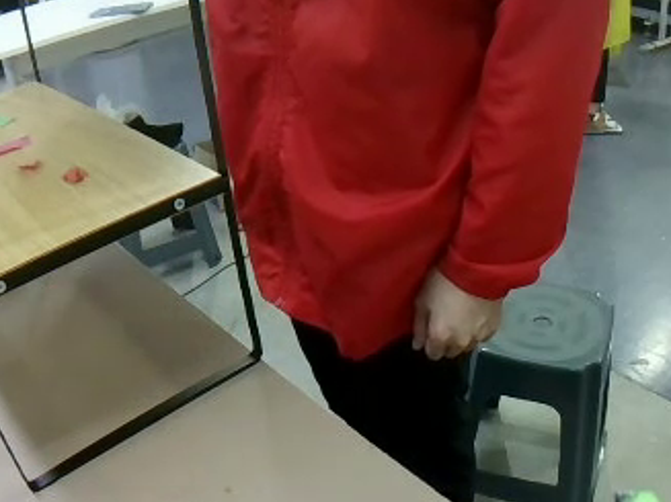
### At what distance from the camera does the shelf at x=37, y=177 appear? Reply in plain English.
Relative to the camera, the shelf at x=37, y=177 sits at a depth of 21.0 inches.

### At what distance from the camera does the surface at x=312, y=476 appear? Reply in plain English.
Relative to the camera, the surface at x=312, y=476 sits at a depth of 18.7 inches.

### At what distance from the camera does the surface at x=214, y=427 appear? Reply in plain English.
Relative to the camera, the surface at x=214, y=427 sits at a depth of 20.6 inches.

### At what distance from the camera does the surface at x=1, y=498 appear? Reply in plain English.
Relative to the camera, the surface at x=1, y=498 sits at a depth of 18.5 inches.

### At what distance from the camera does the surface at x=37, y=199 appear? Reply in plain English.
Relative to the camera, the surface at x=37, y=199 sits at a depth of 19.6 inches.

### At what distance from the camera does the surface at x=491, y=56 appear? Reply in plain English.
Relative to the camera, the surface at x=491, y=56 sits at a depth of 20.3 inches.

